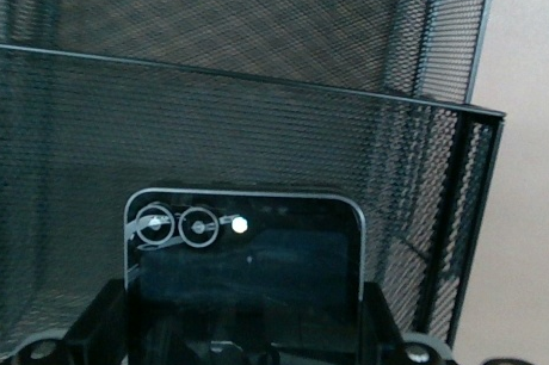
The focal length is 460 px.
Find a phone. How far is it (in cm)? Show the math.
Pixel: (244, 279)
Edges: (128, 302), (361, 302)
Size in the image = 361 - 128 = 233 px
Actual size: about 6.9 cm
Depth = focal length * actual size / size in the image = 460 * 6.9 / 233 = 13.6 cm
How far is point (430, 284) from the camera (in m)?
0.237
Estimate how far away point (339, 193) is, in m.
0.136
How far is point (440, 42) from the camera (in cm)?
26.0
